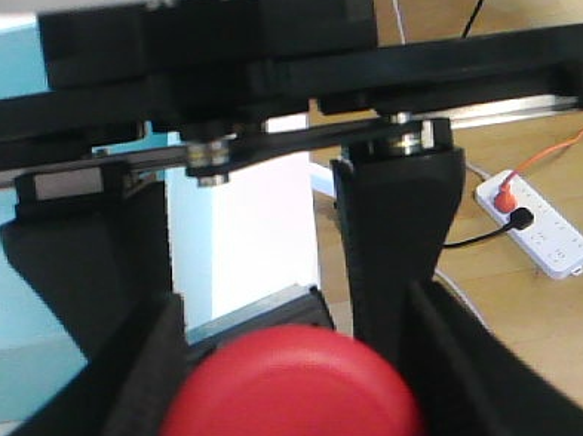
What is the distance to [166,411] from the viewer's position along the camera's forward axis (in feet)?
0.323

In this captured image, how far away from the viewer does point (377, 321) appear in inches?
6.57

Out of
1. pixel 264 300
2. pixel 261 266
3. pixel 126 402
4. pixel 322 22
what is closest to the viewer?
pixel 126 402

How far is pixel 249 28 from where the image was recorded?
13.0 centimetres

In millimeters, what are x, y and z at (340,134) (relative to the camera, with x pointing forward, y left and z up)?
(158, -11, 18)

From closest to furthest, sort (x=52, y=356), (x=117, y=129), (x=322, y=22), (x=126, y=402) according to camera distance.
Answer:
(x=126, y=402), (x=322, y=22), (x=117, y=129), (x=52, y=356)

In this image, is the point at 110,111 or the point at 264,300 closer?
the point at 110,111

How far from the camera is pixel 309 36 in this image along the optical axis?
5.16 inches

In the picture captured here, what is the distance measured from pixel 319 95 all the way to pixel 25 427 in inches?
3.36

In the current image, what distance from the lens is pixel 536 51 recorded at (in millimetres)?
146

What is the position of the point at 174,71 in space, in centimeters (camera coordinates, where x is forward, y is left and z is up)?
(13.9, 2.2, 2.8)

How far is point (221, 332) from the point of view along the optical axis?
0.164 metres

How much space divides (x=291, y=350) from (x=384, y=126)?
7.0 centimetres

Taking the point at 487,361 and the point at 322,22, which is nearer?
the point at 487,361

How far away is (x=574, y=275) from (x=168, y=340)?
1.488 meters

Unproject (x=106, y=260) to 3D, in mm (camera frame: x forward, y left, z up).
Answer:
(169, 42, -9)

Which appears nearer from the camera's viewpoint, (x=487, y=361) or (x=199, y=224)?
(x=487, y=361)

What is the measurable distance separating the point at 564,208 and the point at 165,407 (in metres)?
1.571

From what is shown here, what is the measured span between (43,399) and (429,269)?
0.330 metres

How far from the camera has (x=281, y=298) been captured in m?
0.175

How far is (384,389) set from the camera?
101 millimetres

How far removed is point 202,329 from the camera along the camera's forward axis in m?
0.169

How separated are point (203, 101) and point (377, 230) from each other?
48 mm
